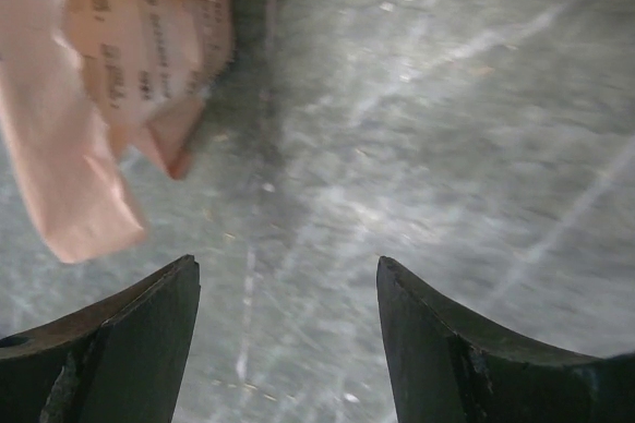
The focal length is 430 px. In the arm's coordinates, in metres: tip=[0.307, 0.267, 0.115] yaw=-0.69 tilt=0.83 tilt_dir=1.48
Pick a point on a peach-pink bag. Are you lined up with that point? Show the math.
Peach-pink bag: at (99, 46)
Where the gripper would land if lowered straight down: (391, 212)
Gap right in the image ≈ -0.117 m
Gap up in the image ≈ 0.084 m
Image right, in the arm's axes = (cos(yaw), sin(yaw)) = (cos(-0.69), sin(-0.69)) = (0.771, -0.637)
Image up, in the arm's axes = (-sin(yaw), cos(yaw)) = (0.637, 0.771)
Move = gap right × image right + gap up × image up = -0.117 × (0.771, -0.637) + 0.084 × (0.637, 0.771) = (-0.037, 0.139) m
Goal = tip + move = (0.307, 0.267) + (-0.037, 0.139) = (0.270, 0.406) m
Distance to move = √((-0.037)² + 0.139²) = 0.144 m
Lined up (within 0.02 m)? 0.144 ≥ 0.02, so no
